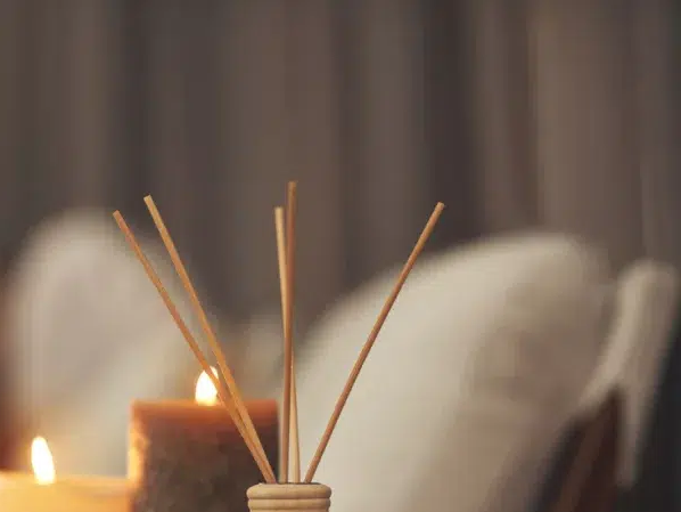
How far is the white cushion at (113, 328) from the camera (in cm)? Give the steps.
Edge pixels: (101, 211), (101, 476)
Physical span ~ 21.6 cm
Apparent span = 476 - 211 = 265 px
Focal length ~ 2850 px
Depth = focal length * physical span / apparent span = 2850 * 21.6 / 265 = 232.3 cm
